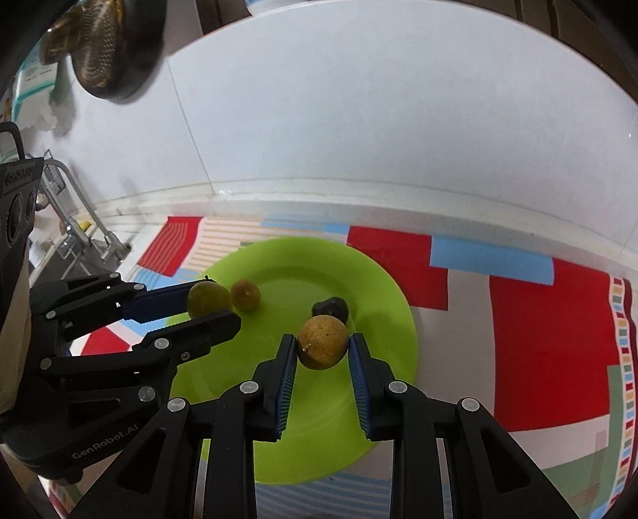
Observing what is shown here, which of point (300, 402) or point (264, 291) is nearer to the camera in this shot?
point (300, 402)

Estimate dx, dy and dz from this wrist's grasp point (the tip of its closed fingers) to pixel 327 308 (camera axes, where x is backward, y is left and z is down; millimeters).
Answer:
(-54, -2, -11)

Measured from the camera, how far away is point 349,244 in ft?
0.807

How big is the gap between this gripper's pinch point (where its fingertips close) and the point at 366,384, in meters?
0.054

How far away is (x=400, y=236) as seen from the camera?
0.242m

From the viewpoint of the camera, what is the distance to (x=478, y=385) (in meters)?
0.150

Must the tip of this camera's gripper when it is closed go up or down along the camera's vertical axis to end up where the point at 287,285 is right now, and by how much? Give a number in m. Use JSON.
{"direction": "up", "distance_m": 0.026}

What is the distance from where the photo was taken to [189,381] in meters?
0.171

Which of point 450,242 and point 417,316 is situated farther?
point 450,242

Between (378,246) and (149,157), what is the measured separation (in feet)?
1.157

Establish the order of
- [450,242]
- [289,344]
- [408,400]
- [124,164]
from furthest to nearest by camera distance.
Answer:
[124,164], [450,242], [289,344], [408,400]

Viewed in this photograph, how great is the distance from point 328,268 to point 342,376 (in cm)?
9.9

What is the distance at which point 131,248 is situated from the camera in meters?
0.343

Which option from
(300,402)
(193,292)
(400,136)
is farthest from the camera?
(400,136)

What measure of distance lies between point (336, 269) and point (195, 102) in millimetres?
243

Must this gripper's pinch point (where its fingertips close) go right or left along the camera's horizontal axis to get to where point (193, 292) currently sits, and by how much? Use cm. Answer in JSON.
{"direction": "left", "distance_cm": 7.6}

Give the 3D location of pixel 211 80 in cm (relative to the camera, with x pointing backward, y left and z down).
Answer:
(-17.3, 11.3, -19.8)

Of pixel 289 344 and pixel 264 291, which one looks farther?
pixel 264 291

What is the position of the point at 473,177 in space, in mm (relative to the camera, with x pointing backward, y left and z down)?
(-188, -143, -93)

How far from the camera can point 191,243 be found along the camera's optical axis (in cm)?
30.1

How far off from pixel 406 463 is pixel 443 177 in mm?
230

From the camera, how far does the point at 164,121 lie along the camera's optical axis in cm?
22.0

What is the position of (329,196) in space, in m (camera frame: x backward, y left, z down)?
(-0.253, -0.008, -0.083)

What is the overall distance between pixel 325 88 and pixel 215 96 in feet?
0.388

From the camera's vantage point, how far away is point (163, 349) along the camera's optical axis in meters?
0.082

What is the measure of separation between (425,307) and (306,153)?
187mm

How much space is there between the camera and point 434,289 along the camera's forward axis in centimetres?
21.2
